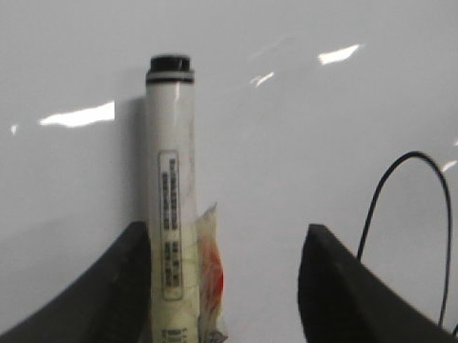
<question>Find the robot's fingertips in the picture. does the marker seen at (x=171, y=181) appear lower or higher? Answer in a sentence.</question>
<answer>The marker seen at (x=171, y=181) is higher in the picture.</answer>
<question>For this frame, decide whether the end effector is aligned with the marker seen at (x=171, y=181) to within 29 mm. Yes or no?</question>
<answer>yes</answer>
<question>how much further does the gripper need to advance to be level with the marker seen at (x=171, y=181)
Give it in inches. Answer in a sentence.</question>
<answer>Looking down the gripper's axis, the fingertips are behind the marker seen at (x=171, y=181) by 0.9 in.</answer>
